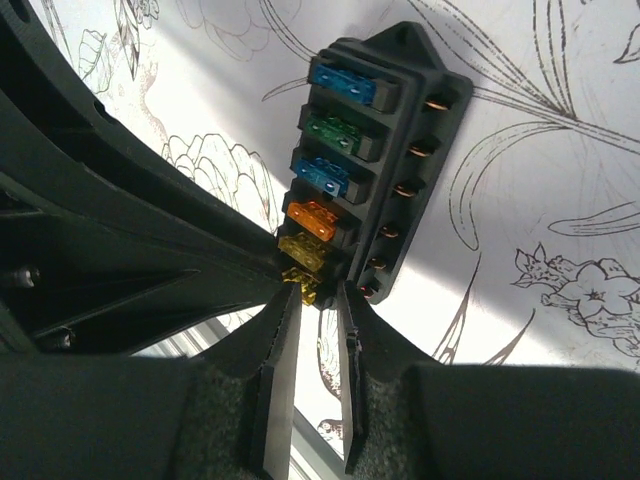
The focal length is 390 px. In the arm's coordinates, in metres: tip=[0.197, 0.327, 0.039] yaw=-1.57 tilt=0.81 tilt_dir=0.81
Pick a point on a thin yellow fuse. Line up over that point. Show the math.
Thin yellow fuse: at (305, 249)
Going straight down, the gripper lands at: (313, 286)
Offset right in the picture ≈ -0.002 m
Offset up in the picture ≈ 0.016 m
Picture right, in the arm's axes = (cos(yaw), sin(yaw)) = (cos(-1.57), sin(-1.57)) = (0.001, -1.000)
Picture up, in the arm's axes = (-sin(yaw), cos(yaw)) = (1.000, 0.001)
Move = offset right · picture right + offset up · picture up = -0.002 · (0.001, -1.000) + 0.016 · (1.000, 0.001) = (0.016, 0.002) m
Goal = tip + move = (0.197, 0.327) + (0.016, 0.002) = (0.213, 0.329) m
Distance to move = √(0.016² + 0.002²) = 0.016 m
Lined up before the move (within 0.02 m)? 0.016 < 0.02, so yes
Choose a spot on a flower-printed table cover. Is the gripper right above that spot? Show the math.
Flower-printed table cover: at (521, 272)
Going straight down, the gripper lands at: (313, 286)
Offset right in the picture ≈ 0.065 m
Offset up in the picture ≈ 0.012 m
Picture right, in the arm's axes = (cos(yaw), sin(yaw)) = (cos(-1.57), sin(-1.57)) = (0.001, -1.000)
Picture up, in the arm's axes = (-sin(yaw), cos(yaw)) = (1.000, 0.001)
Move = offset right · picture right + offset up · picture up = 0.065 · (0.001, -1.000) + 0.012 · (1.000, 0.001) = (0.012, -0.065) m
Goal = tip + move = (0.197, 0.327) + (0.012, -0.065) = (0.209, 0.262) m
Distance to move = √(0.012² + (-0.065)²) = 0.066 m
Lined up (within 0.02 m)? 0.066 ≥ 0.02, so no
